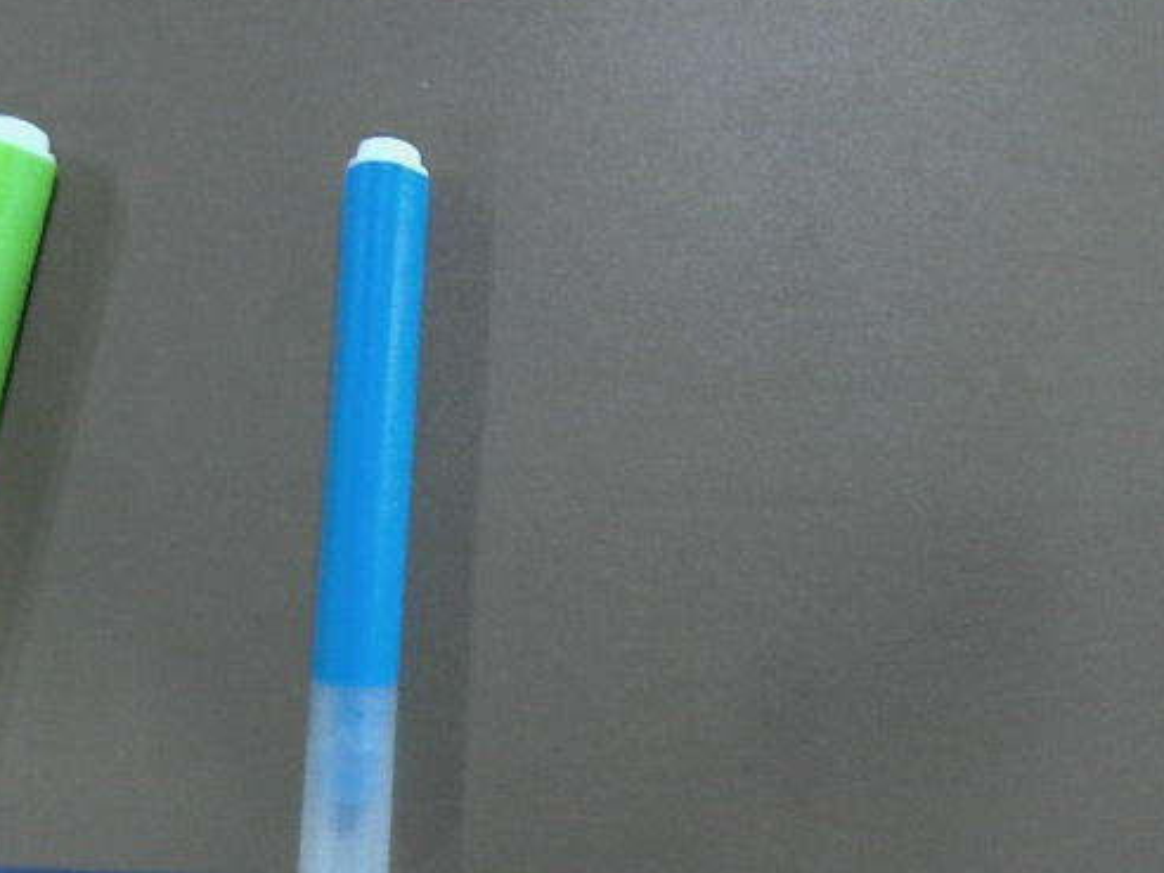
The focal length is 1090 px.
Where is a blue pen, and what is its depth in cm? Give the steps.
Pixel: (384, 240)
Endpoints: (321, 518), (409, 524)
Apparent size = √((409 - 321)² + (524 - 518)²) = 88 px
Physical size ≈ 1.5 cm
Distance from the camera = focal length · physical size / apparent size = 1090 · 1.5 / 88 = 18.6 cm
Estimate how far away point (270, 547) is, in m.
0.204
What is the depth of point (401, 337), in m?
0.197
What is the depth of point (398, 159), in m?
0.201
